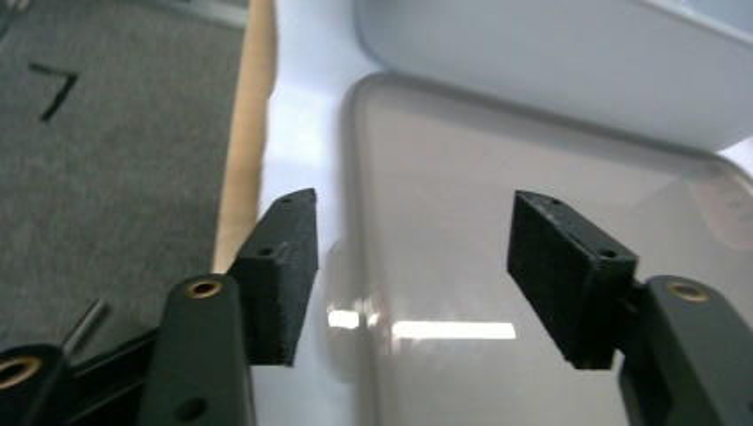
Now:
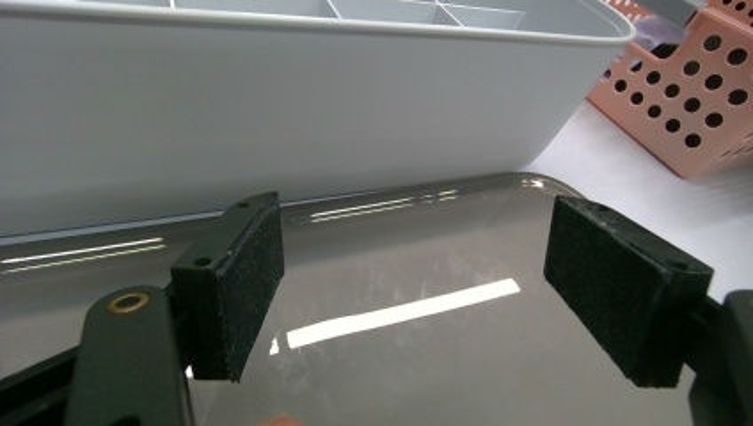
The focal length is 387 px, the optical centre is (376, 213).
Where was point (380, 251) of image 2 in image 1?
[631, 170]
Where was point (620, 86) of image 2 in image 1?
out of view
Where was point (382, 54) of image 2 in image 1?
[716, 49]
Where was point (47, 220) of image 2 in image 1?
[482, 89]
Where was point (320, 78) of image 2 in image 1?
[674, 54]
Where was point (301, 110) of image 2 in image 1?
[647, 69]
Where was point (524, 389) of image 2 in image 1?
[714, 267]
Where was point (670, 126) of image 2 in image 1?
out of view
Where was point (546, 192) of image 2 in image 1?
[728, 175]
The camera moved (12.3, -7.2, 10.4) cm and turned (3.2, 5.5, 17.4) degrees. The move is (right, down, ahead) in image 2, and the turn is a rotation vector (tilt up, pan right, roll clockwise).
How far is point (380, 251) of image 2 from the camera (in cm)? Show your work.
Same point in image 1: (631, 170)
Lens distortion: small
With the camera's turn undone = (631, 170) rotated by (-3.2, -5.5, -17.4) degrees = (560, 129)
Parallax in x = 560 - 380 = 180 px
Pixels from centre = 560 - 376 = 184 px
Depth = (focal length · move right - pixels from centre · move ahead) / parallax = (387 · 12.3 - 184 · 10.4) / 180 = (4760.1 - 1913.6) / 180 = 2846.5 / 180 = 15.8 cm
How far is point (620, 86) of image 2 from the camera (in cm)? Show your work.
Same point in image 1: out of view, so can't triangulate
Estimated depth ≈ 27.4 cm
